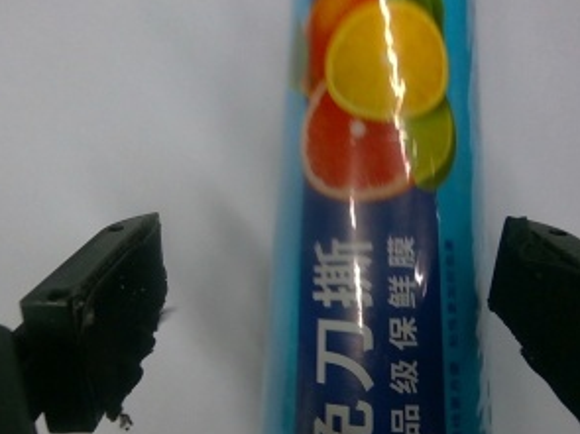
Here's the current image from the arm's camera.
Where along the depth axis is the roll at (374, 240), counting from the camera (m)?
About 0.099 m
How far is the spot at (256, 46) beyond the spot at (291, 218) as seen from the camera (m)?
About 0.059 m
Can you tell how far the spot at (242, 132) is from the camera (m)?
About 0.162 m
Check whether the distance from the camera to the spot at (128, 32) exceeds 0.1 m. (Y/N)
Y
How much extra distance from the camera does the spot at (65, 4) have compared with the spot at (24, 332) (m)?
About 0.104 m
Depth of the spot at (124, 181) from the viewer (m)?
About 0.155 m
